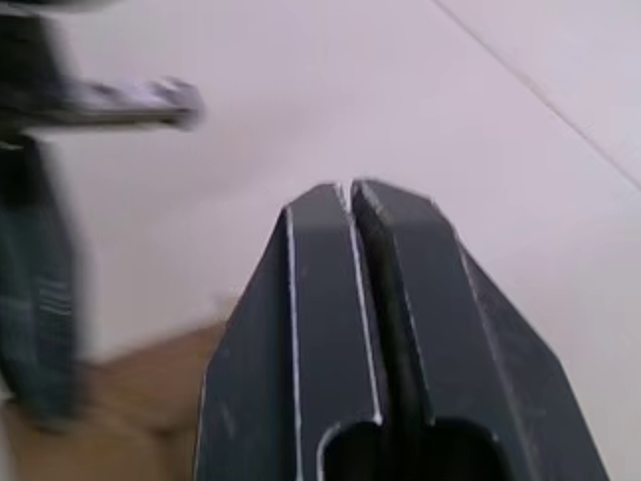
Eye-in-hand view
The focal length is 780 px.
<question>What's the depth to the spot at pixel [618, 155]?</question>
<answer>13.8 in</answer>
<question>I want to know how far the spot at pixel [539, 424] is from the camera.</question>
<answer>2.5 in</answer>
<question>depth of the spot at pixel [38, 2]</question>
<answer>7.2 in</answer>
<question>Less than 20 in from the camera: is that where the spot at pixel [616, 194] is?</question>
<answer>yep</answer>
